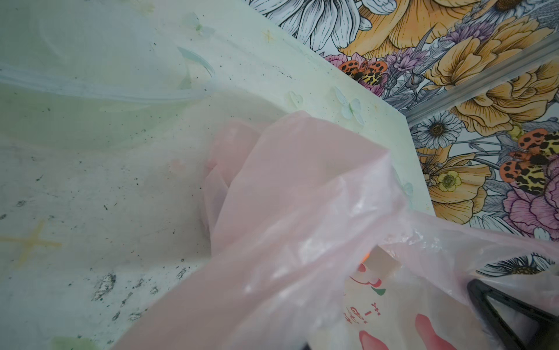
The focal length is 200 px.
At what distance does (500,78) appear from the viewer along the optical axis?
555 millimetres

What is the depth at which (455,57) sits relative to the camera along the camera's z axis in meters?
0.53

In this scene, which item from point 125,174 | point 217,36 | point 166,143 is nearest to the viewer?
point 125,174

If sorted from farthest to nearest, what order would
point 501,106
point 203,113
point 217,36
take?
1. point 501,106
2. point 217,36
3. point 203,113

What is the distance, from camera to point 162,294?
179 mm

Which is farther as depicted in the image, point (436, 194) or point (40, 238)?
point (436, 194)

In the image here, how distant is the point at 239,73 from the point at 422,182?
612mm

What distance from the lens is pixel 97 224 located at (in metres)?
0.17

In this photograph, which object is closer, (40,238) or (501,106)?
(40,238)

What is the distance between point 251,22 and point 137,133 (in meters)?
0.31

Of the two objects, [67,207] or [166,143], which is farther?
[166,143]

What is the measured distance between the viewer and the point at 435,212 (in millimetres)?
634

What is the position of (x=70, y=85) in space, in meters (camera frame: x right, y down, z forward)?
(-0.198, -0.076, 0.192)

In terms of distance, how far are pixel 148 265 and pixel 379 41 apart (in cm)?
60.8

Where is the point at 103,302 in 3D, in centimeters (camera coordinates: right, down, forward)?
(-13.7, 10.1, 15.8)

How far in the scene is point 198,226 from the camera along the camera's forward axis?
21.4cm

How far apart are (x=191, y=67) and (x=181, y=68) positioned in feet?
0.05

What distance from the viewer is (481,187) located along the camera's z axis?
55.8 cm

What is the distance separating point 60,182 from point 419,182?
2.470ft

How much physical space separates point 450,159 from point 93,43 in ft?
2.88

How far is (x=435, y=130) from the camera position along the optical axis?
26.50 inches

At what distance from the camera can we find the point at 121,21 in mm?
242

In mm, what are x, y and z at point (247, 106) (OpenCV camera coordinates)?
(-39, -92, 310)
